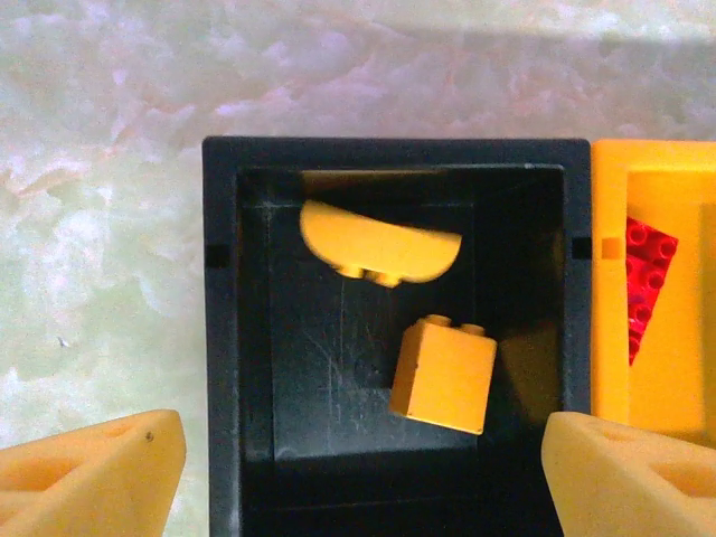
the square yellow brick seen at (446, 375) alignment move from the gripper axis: 34 mm to the right, 54 mm down.
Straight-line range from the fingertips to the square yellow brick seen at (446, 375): 93 mm.
